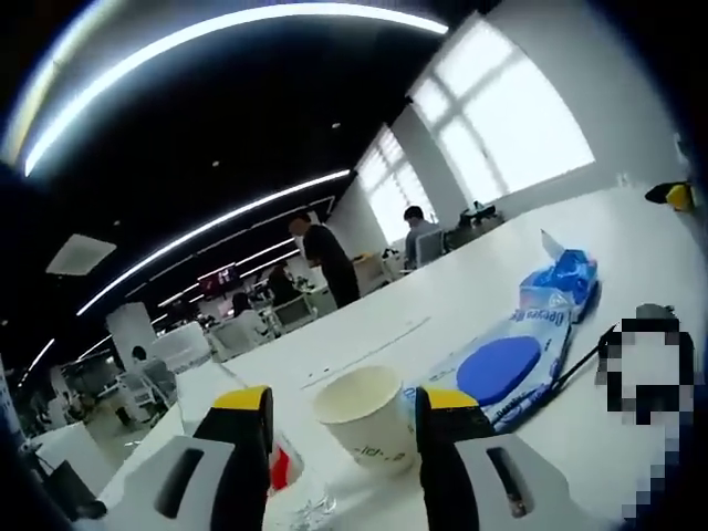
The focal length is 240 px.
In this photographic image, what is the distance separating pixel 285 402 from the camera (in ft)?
1.18

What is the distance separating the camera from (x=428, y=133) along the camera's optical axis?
267.1cm

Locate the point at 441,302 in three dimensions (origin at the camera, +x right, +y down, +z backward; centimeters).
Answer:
(21.5, 5.2, -51.8)

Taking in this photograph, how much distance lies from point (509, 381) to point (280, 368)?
514 millimetres

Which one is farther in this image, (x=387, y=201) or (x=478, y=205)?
(x=387, y=201)

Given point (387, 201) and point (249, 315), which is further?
point (387, 201)

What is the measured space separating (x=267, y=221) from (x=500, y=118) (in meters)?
5.04

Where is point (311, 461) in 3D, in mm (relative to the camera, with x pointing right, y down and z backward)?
(-42, 194, -194)

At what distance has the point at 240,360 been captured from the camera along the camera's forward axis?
819 millimetres

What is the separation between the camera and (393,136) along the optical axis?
3344 millimetres

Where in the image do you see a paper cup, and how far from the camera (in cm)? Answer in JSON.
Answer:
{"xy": [363, 415], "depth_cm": 13.2}

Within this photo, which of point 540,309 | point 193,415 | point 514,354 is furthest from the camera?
point 540,309

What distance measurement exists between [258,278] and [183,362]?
5236mm

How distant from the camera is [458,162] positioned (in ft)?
8.18

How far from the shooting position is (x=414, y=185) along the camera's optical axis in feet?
11.41

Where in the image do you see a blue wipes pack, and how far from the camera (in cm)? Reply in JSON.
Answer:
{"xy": [520, 352], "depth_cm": 19.2}

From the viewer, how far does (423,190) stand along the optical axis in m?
3.37

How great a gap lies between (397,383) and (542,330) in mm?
197

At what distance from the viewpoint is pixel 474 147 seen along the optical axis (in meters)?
2.16
